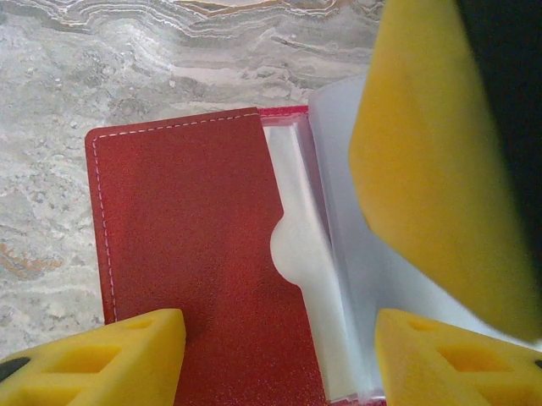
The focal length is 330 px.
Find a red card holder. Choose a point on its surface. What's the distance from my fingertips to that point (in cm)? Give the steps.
Where the fingertips would meet: pixel (279, 328), depth ≈ 9.3 cm
Red card holder: pixel (186, 245), depth ≈ 10.1 cm
Forward = object depth - fingertip depth = 10.1 - 9.3 = 0.8 cm
Right of the fingertips ≈ -2.8 cm
Down from the fingertips ≈ -2.2 cm
Distance = √(forward² + right² + down²) = √(0.8² + (-2.8)² + (-2.2)²) = 3.6 cm
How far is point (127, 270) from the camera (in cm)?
9.8
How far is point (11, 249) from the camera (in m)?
0.10
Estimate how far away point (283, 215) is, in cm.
10.9
